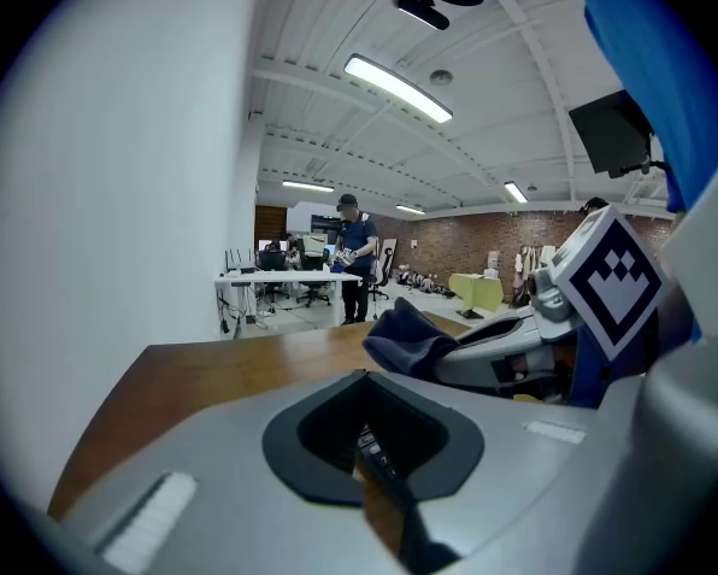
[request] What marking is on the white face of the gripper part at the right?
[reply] A dark diamond outline with a pixelated shape inside
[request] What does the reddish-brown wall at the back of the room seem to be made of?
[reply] It seems to be made of brick.
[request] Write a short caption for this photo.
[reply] Wrist camera view of a workshop office
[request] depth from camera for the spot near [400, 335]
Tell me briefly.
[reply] About 0.18m.
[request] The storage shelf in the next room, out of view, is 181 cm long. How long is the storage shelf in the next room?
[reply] The storage shelf is 181 cm long.
